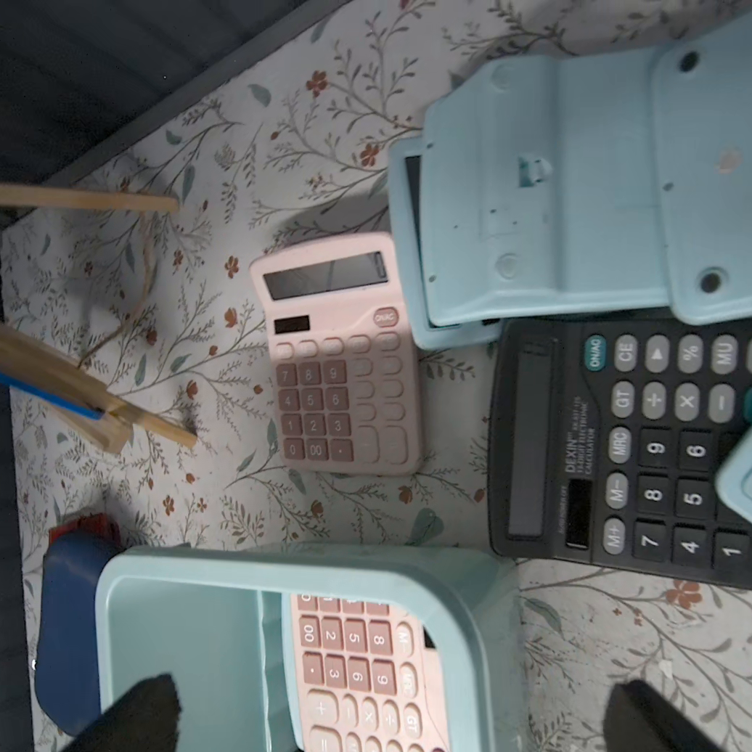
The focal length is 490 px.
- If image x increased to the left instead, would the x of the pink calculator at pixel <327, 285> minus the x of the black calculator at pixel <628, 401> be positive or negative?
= positive
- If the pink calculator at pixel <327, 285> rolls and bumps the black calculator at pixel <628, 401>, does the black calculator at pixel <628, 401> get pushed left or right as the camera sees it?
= right
